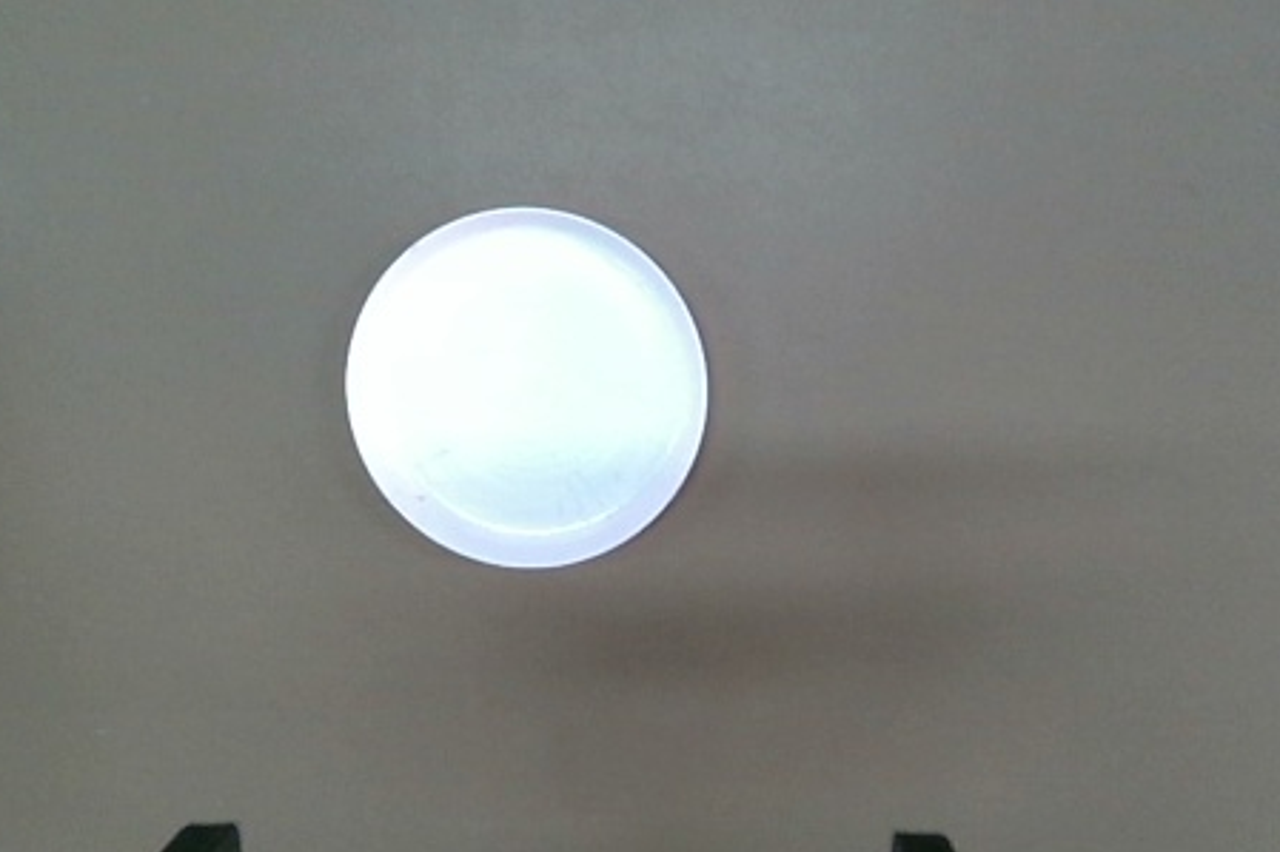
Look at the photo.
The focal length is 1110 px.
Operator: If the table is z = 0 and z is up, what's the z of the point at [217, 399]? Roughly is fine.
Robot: 0.00m
